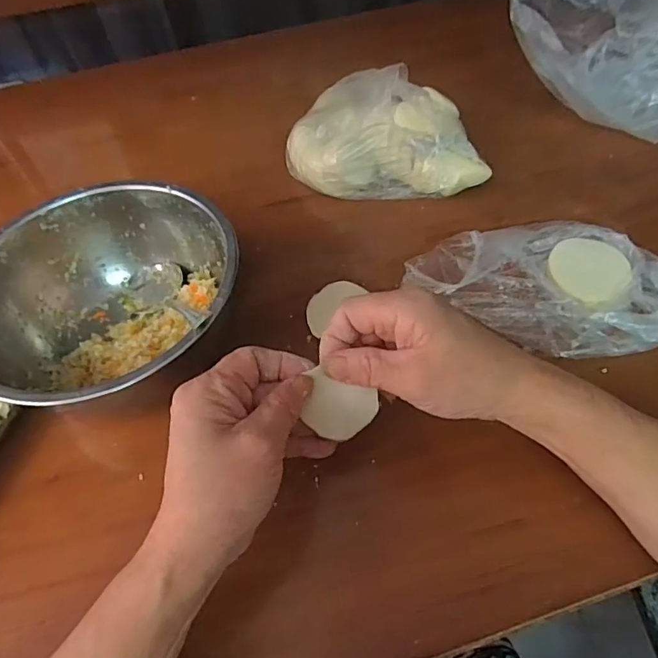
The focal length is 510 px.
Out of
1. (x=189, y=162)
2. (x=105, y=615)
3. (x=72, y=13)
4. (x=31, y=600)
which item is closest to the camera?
(x=105, y=615)

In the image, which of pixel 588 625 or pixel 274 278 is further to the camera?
pixel 588 625

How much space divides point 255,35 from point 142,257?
0.570 metres

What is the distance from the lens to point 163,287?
428mm

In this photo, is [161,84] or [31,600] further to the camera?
[161,84]

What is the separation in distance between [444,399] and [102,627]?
19.3cm

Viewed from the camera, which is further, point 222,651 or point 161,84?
point 161,84

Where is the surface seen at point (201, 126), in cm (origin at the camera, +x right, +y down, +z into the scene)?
(-22.4, -35.9, 90.5)

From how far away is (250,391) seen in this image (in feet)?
0.934

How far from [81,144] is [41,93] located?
3.69 inches

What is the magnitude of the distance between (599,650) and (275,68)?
121.8 cm

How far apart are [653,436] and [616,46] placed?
44.9 centimetres

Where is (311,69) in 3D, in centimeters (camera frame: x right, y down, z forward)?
(-2.9, -45.0, 88.1)

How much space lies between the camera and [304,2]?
0.792 metres

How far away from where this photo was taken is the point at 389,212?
18.96 inches

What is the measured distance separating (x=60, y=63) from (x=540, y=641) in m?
1.329

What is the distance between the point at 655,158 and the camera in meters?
0.515

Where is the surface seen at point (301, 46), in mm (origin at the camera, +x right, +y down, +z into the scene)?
(-45, -474, 851)

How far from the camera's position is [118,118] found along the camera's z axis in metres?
0.855

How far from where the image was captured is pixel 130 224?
423 mm

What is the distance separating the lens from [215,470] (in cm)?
24.4

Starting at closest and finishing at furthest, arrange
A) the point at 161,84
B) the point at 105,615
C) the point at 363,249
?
the point at 105,615, the point at 363,249, the point at 161,84

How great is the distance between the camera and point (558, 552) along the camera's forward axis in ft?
0.979
